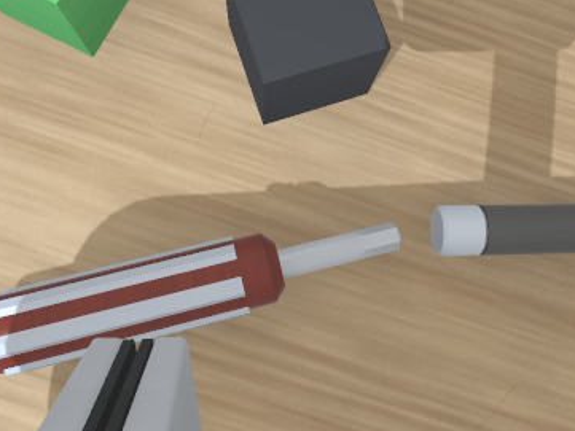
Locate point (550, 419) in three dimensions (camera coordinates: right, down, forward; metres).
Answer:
(0.072, 0.056, 0.152)

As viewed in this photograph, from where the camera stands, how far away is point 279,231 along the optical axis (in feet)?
0.51

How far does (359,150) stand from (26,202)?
93 millimetres

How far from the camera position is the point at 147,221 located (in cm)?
15.5

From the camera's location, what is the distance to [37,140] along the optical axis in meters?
0.16

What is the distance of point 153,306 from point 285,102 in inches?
2.41

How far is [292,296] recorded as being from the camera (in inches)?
6.07

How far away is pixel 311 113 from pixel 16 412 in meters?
0.11

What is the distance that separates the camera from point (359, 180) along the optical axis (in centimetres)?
16.0

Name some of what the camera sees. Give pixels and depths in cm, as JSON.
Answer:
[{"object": "screwdriver", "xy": [152, 296], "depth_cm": 13.4}, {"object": "cube", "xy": [305, 26], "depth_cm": 13.2}]

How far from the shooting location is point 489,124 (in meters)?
0.16

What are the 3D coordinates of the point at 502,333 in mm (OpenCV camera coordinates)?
(60, 33, 155)

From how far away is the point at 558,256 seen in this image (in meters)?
0.16

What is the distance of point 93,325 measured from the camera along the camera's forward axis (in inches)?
5.20

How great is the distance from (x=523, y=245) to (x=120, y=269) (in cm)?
10.4
